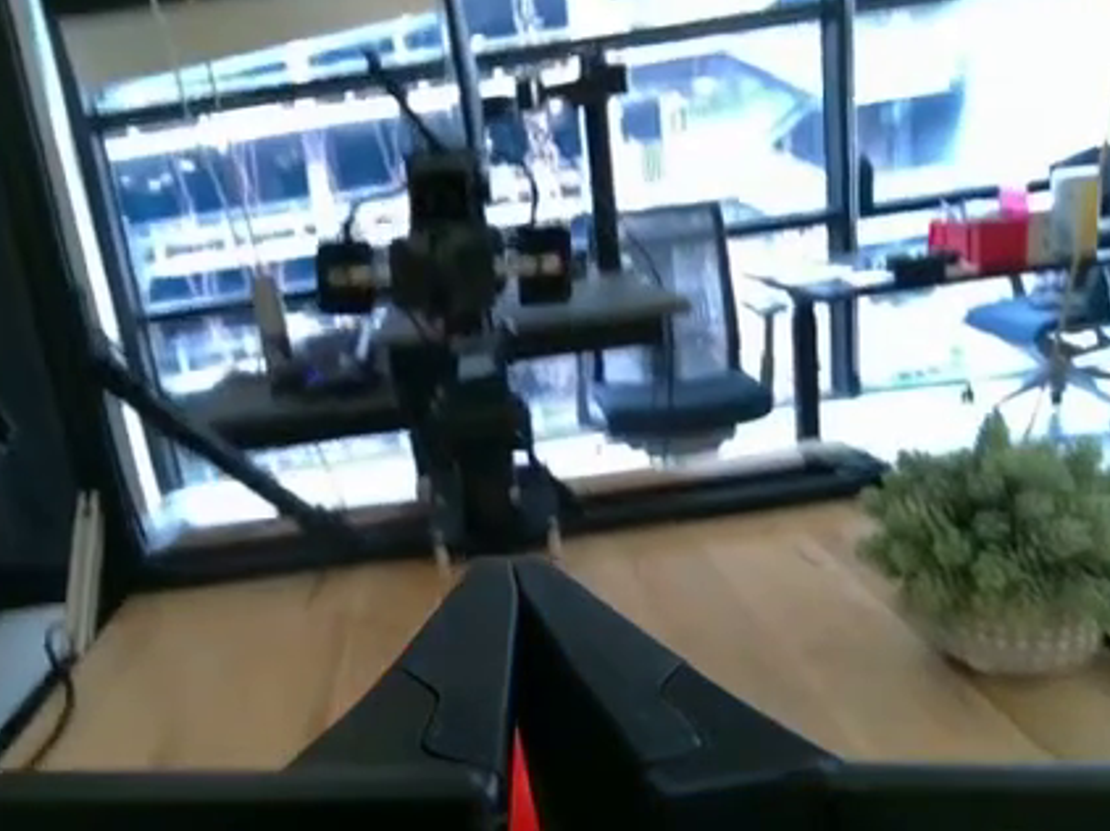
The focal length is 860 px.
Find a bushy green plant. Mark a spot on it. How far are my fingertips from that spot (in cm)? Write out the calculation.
Where the fingertips would meet: pixel (523, 597), depth ≈ 10.9 cm
Bushy green plant: pixel (1006, 545), depth ≈ 47.4 cm
Ahead = object depth − fingertip depth = 47.4 − 10.9 = 36.5 cm
Right of the fingertips ≈ 30.5 cm
Down from the fingertips ≈ 3.4 cm
Distance = √(ahead² + right² + down²) = √(36.5² + 30.5² + 3.4²) = 47.7 cm
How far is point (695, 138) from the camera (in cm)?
358.2
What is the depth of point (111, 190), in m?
3.589
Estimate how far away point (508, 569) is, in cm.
10.2
